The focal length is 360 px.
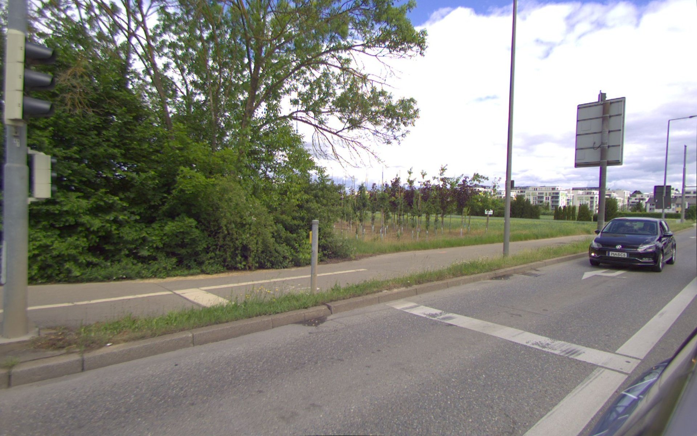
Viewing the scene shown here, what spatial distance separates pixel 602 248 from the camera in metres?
10.4

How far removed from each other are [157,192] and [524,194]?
82675 mm

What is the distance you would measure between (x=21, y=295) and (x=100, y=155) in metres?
3.69

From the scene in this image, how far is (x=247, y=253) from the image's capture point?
1019 cm

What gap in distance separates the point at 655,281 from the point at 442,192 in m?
23.7

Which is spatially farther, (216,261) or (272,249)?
(272,249)

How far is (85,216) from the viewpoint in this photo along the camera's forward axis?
25.2ft

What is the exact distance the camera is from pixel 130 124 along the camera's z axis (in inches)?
374

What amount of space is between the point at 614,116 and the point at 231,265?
2093 centimetres

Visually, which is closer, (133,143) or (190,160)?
(133,143)

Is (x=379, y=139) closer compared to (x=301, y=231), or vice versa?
(x=301, y=231)

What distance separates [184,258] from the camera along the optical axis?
9576 mm

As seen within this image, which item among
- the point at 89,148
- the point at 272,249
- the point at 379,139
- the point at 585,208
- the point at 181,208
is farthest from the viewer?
the point at 585,208

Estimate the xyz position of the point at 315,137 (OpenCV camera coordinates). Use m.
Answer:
(-1.26, -3.30, 16.24)

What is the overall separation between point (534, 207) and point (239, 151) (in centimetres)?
7867

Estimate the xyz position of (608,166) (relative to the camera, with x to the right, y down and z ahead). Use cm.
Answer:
(1418, -243, 1933)

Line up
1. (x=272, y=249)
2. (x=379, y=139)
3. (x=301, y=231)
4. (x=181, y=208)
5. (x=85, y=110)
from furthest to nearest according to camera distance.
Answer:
(x=379, y=139) → (x=301, y=231) → (x=272, y=249) → (x=181, y=208) → (x=85, y=110)

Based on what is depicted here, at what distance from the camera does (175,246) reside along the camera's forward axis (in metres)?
9.62

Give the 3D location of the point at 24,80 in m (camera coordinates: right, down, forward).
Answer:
(-3.16, -1.26, 3.56)

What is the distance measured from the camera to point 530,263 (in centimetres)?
983

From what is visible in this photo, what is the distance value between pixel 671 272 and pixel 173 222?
42.3ft

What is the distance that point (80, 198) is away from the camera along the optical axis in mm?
8495

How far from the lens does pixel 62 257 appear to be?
7.66 m
